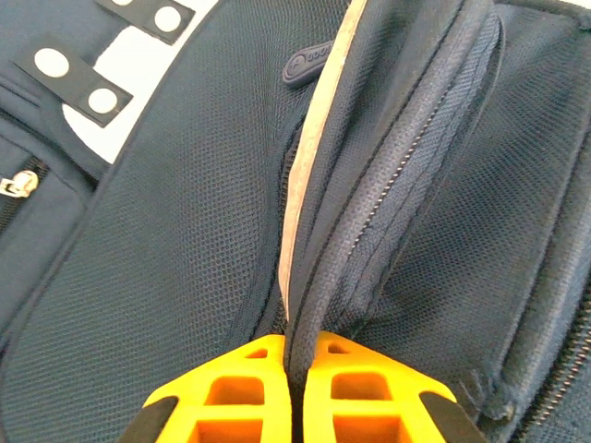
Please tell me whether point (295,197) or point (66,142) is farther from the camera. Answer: point (66,142)
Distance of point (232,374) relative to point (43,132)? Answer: 186 mm
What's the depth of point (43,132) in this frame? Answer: 190 mm
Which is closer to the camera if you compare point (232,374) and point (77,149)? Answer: point (232,374)
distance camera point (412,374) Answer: 68 mm
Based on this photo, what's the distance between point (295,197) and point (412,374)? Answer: 46 mm
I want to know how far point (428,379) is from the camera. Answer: 66 mm
